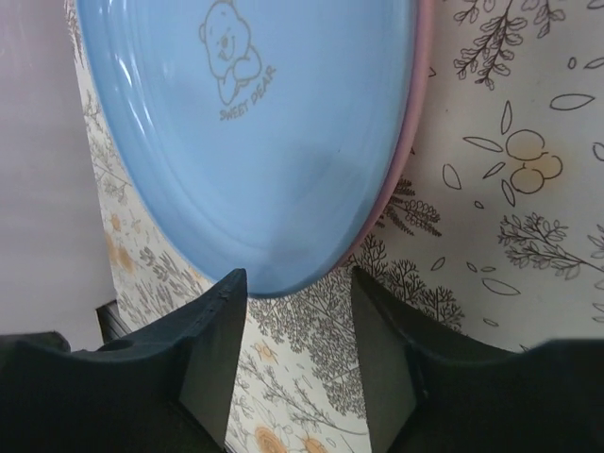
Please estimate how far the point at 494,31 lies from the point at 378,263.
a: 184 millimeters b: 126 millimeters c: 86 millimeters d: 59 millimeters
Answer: c
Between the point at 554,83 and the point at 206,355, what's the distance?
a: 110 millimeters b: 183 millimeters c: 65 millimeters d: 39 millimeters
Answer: a
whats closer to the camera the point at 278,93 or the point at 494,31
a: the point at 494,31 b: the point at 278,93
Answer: a
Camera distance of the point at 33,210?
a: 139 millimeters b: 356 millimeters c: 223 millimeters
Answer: b
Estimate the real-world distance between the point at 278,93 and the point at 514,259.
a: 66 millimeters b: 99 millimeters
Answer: b
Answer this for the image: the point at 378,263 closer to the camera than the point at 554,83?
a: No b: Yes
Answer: a
